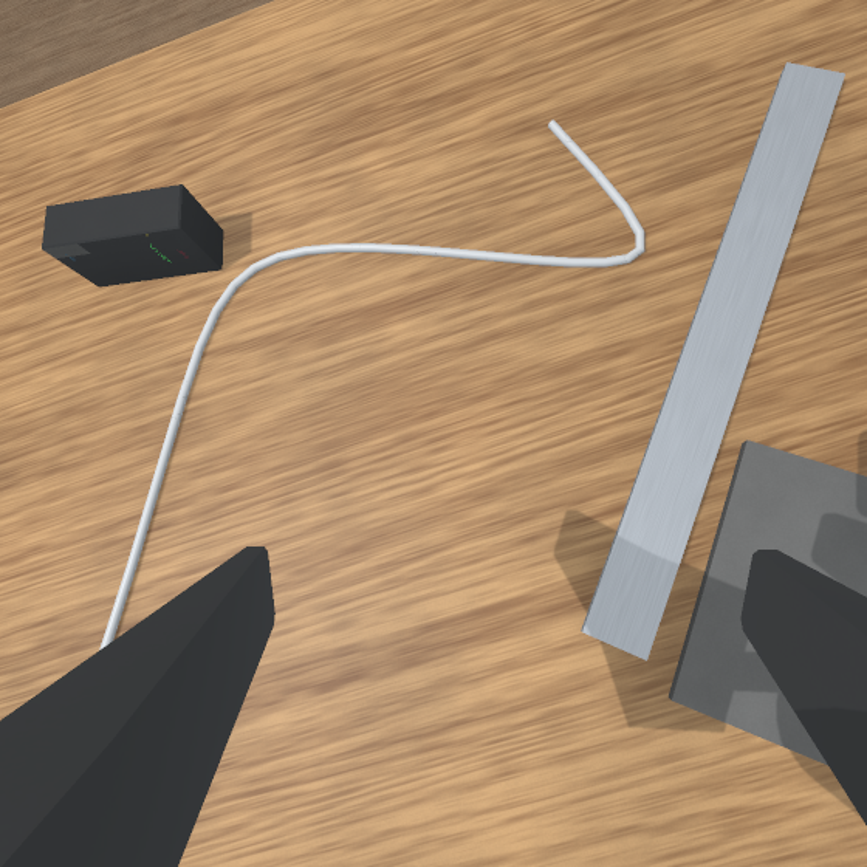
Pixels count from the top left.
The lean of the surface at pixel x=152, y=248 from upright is 0 deg.
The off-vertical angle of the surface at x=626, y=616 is 90 deg.
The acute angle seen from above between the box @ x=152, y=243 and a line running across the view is 3 deg.
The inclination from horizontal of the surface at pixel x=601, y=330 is 0 deg.
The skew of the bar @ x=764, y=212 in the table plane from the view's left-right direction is 67 deg.
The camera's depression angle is 74 deg.
